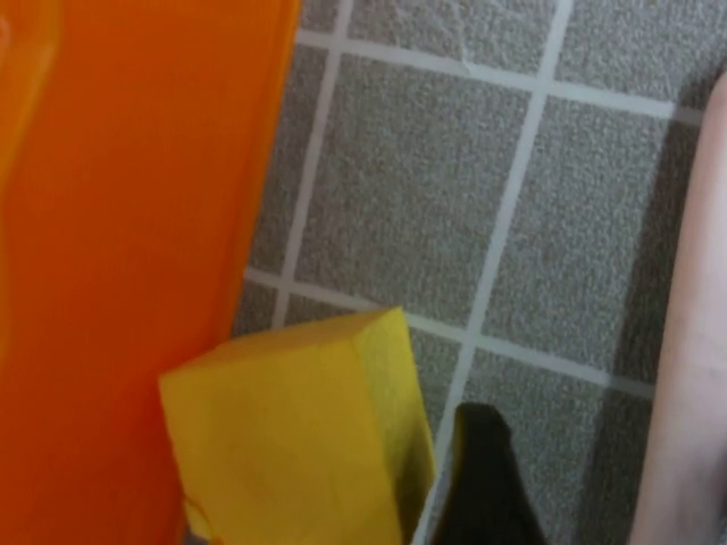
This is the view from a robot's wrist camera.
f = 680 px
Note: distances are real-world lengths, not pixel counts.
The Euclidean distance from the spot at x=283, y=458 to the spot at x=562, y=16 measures 8.8 cm.
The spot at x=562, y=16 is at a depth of 12.0 cm.
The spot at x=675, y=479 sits 11.5 cm from the camera.
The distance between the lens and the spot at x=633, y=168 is 12.0 cm.
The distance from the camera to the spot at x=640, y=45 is 11.7 cm.
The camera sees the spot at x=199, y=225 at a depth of 11.5 cm.
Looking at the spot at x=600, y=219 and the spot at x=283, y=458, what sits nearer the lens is the spot at x=283, y=458.
